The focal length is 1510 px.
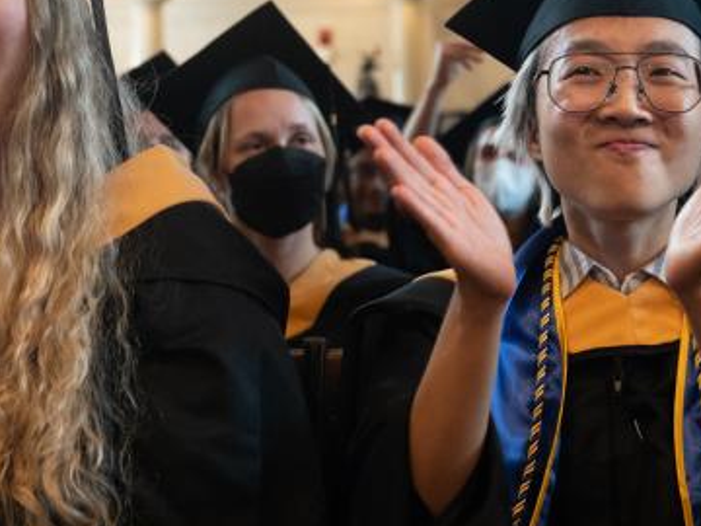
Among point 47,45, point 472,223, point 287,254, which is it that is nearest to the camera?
point 472,223

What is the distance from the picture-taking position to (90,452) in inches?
83.3

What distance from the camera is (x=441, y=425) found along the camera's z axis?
2.05m

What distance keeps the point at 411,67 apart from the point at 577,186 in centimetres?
1661

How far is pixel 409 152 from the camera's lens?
78.9 inches

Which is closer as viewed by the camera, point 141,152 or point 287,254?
point 141,152

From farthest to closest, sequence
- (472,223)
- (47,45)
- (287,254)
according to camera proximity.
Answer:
(287,254) → (47,45) → (472,223)

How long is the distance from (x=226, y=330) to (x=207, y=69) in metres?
2.36

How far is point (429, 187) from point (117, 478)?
2.02 ft

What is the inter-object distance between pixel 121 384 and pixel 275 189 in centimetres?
180

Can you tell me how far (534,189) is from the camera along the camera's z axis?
4995mm

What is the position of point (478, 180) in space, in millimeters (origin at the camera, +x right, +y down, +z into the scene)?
(488, -317, 5778)

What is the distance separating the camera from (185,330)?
7.07ft

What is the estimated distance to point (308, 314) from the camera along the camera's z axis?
4.02 m

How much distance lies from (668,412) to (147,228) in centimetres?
80

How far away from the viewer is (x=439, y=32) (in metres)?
18.6

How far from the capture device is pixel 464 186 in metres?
1.98

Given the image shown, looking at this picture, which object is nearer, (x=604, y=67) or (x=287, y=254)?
(x=604, y=67)

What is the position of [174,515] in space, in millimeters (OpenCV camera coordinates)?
(-234, 340, 2092)

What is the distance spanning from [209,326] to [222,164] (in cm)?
202

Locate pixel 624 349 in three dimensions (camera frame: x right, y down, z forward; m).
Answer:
(0.40, 0.13, 2.20)

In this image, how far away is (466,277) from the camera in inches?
75.9
